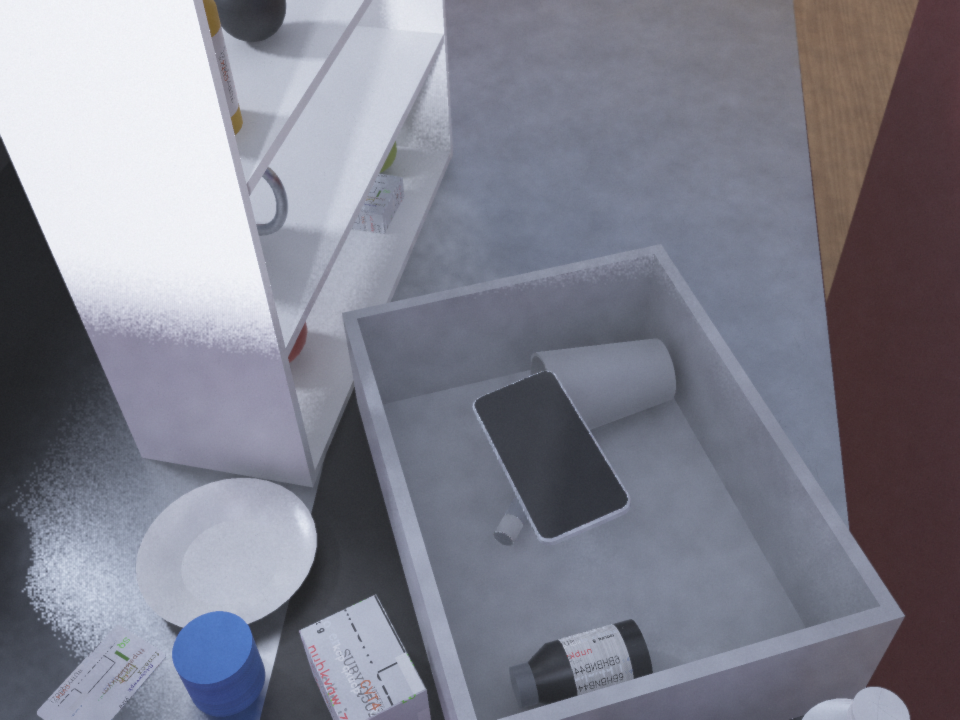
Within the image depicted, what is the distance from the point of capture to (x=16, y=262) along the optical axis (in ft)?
3.671

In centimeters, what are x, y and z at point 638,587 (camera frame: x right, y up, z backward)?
(12.8, -18.4, -80.9)

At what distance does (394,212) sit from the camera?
1140 millimetres

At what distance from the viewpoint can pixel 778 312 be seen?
1.031 meters

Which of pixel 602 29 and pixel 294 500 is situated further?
pixel 602 29

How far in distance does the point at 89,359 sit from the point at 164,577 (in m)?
0.295

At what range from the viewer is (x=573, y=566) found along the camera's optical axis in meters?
0.824

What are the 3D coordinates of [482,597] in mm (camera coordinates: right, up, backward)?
(2, -192, -806)

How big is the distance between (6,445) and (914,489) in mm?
1122

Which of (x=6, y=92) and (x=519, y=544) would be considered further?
(x=519, y=544)

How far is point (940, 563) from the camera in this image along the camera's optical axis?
1229 millimetres

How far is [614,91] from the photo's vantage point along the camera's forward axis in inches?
52.38

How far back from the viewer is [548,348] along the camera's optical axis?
96.4 cm

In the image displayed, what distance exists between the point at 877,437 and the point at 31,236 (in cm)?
124.3

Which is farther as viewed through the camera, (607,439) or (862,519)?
(862,519)

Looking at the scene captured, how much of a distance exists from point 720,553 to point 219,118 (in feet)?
1.707

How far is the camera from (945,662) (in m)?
1.179

